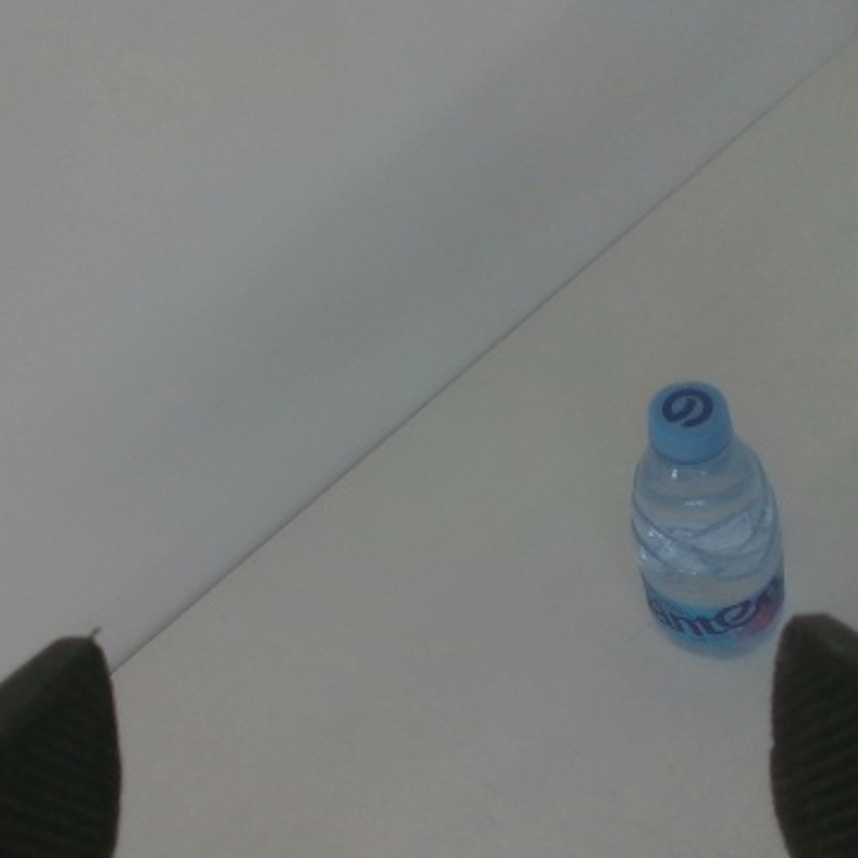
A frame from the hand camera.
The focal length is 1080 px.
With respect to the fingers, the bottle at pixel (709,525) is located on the right.
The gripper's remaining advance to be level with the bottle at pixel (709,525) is 29cm.
